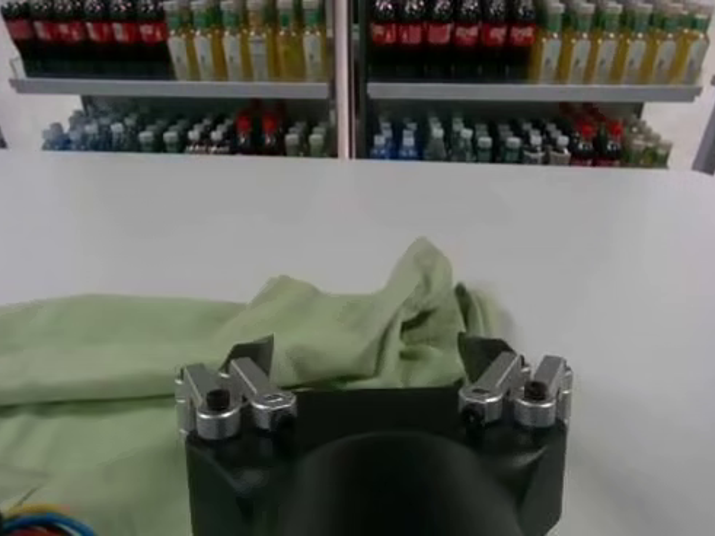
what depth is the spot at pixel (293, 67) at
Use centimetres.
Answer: It's roughly 131.3 cm from the lens.
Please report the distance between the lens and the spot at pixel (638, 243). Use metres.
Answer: Around 0.408 m.
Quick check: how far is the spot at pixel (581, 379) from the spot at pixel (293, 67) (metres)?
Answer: Approximately 1.237 m.
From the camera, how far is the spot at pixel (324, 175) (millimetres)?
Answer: About 537 mm.
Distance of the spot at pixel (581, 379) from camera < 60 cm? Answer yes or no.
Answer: yes
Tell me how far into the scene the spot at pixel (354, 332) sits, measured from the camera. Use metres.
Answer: I'd estimate 0.291 m.
